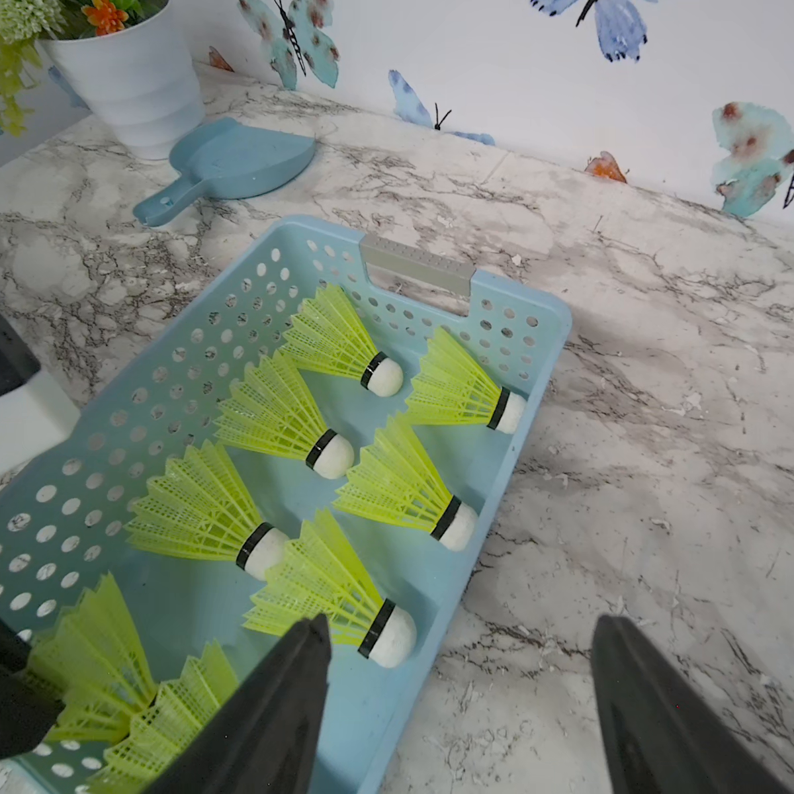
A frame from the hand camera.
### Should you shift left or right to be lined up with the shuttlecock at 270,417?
left

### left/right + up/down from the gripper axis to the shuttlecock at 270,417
Left by 111 millimeters, then down by 45 millimeters

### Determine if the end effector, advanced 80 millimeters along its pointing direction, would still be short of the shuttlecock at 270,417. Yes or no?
Yes

